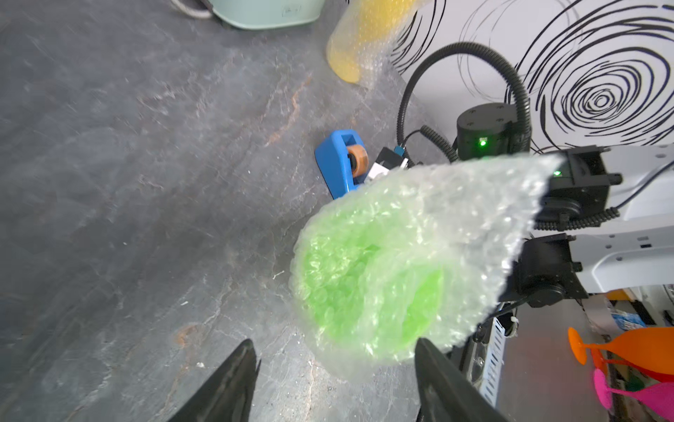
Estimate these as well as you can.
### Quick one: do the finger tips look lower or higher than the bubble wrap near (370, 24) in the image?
Lower.

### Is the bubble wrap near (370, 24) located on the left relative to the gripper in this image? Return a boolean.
False

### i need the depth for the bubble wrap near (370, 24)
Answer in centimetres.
Approx. 37.1 centimetres.

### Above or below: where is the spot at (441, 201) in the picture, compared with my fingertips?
Above.

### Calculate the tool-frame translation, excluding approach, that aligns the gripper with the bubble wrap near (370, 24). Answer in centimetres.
5.7 centimetres right, then 16.9 centimetres up.

